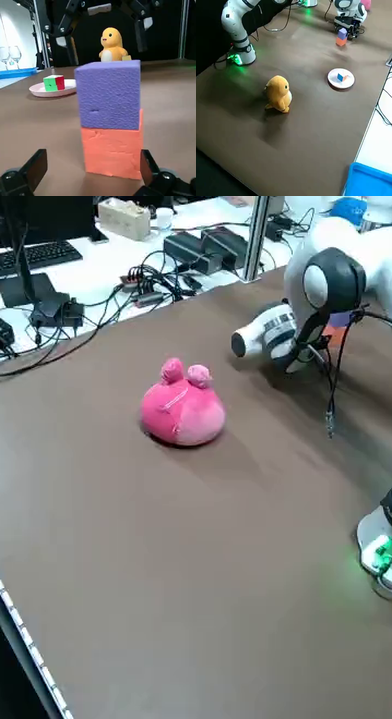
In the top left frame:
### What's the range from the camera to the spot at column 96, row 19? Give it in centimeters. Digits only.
126

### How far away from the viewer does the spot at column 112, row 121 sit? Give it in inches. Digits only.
6

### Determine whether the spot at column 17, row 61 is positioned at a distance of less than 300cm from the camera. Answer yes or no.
yes

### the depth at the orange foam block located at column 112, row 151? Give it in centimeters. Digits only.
17

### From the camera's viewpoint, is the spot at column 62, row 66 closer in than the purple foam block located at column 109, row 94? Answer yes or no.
no

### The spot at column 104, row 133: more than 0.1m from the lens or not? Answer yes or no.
yes

